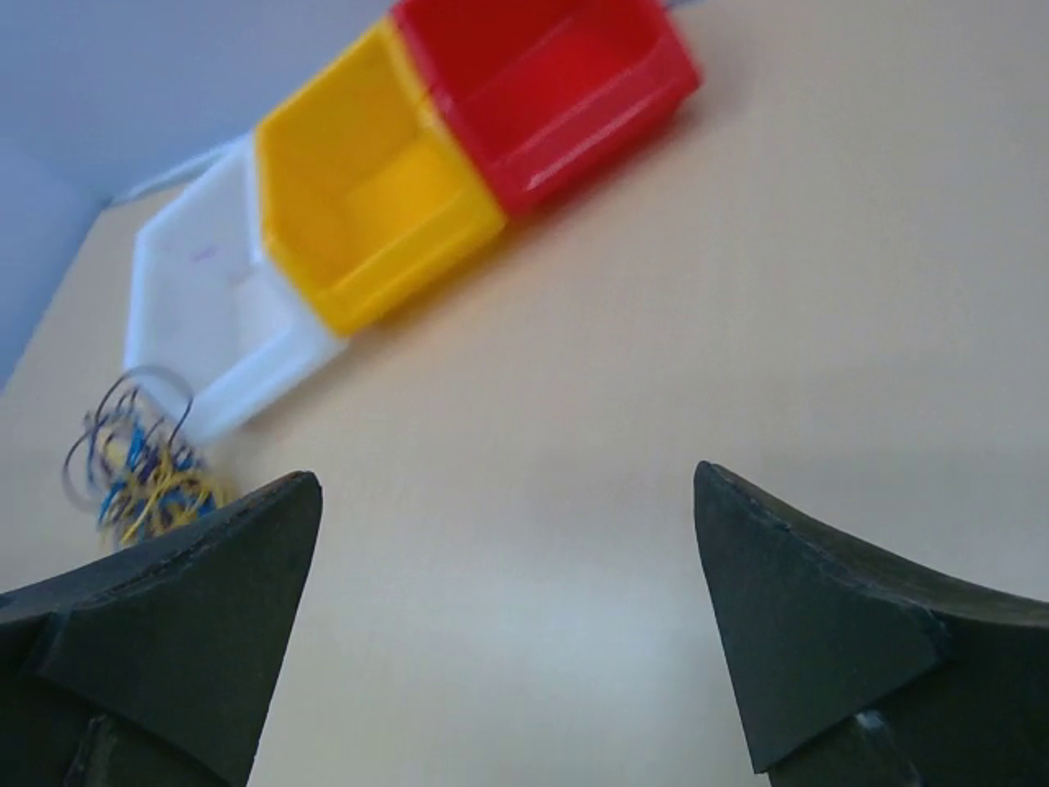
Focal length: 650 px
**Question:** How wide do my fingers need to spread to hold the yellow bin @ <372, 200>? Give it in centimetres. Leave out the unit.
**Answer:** 11.5

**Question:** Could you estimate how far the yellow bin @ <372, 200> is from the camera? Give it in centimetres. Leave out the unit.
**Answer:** 46.0

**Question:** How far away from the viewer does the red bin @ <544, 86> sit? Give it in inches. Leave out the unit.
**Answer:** 16.1

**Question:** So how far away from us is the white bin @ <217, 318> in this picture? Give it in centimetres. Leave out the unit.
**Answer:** 45.5

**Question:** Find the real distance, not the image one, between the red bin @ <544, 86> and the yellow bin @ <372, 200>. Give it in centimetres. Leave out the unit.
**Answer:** 14.4

